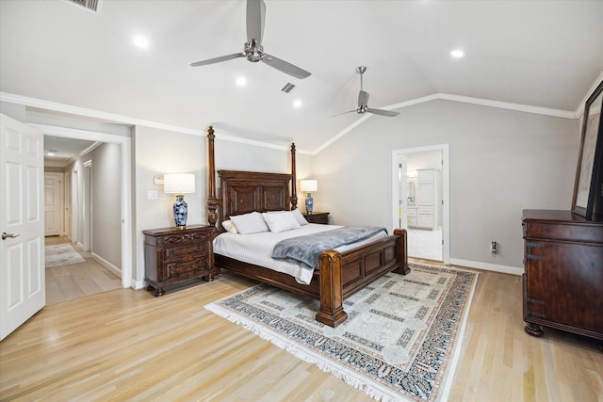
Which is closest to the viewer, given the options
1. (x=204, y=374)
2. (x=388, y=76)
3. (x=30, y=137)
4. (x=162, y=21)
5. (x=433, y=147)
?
(x=204, y=374)

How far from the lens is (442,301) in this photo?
125 inches

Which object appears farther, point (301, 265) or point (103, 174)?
point (103, 174)

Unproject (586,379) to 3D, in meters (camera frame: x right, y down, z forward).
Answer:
(1.97, 1.24, 1.85)

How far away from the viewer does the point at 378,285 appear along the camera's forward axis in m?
3.76

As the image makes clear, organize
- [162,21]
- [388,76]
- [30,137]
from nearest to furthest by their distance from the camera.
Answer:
[162,21], [30,137], [388,76]

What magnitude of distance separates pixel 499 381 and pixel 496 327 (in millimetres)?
887

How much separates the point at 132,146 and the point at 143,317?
2331mm

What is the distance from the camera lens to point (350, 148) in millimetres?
5930

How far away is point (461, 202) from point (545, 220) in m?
2.41

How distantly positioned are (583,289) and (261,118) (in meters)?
4.40

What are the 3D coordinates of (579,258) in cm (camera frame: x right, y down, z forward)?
(226, 47, 218)

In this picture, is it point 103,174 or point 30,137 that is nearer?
point 30,137

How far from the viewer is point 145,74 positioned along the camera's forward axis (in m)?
3.03

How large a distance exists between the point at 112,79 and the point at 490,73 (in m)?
4.39

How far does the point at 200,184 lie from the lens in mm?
4434

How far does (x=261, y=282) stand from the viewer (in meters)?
3.94

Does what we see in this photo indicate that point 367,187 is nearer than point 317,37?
No

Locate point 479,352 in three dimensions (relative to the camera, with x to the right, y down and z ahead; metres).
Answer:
(1.44, 1.23, 2.18)

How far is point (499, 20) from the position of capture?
2209mm

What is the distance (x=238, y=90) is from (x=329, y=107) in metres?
1.78

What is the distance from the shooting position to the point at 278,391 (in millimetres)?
1808

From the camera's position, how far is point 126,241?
3.85 m
